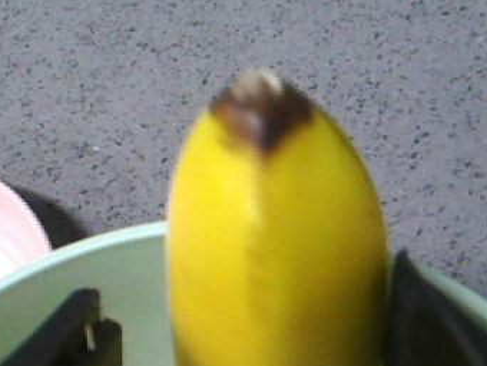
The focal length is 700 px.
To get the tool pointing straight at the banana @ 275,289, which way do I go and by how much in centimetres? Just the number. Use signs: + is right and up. [0.3, 1.2]
